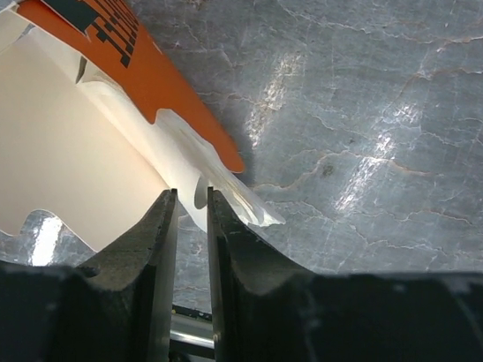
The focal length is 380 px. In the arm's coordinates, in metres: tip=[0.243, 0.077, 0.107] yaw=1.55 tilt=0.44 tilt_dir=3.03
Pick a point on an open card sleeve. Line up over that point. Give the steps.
Open card sleeve: at (10, 141)
Spot straight below the gripper: (184, 113)
Gap right in the image ≈ -0.068 m
Gap up in the image ≈ 0.023 m, after correcting for the viewing angle (in raw pixels, the point is below the landing spot)
Image right, in the arm's axes = (cos(yaw), sin(yaw)) = (cos(1.55), sin(1.55)) = (0.021, 1.000)
Image up, in the arm's axes = (-sin(yaw), cos(yaw)) = (-1.000, 0.021)
Move = gap right * image right + gap up * image up = -0.068 * (0.021, 1.000) + 0.023 * (-1.000, 0.021) = (-0.024, -0.068) m
Goal = tip + move = (0.243, 0.077) + (-0.024, -0.068) = (0.219, 0.009) m
Distance to move = sqrt((-0.024)^2 + (-0.068)^2) = 0.072 m
Lined up to begin with (within 0.02 m)? 0.072 >= 0.02, so no
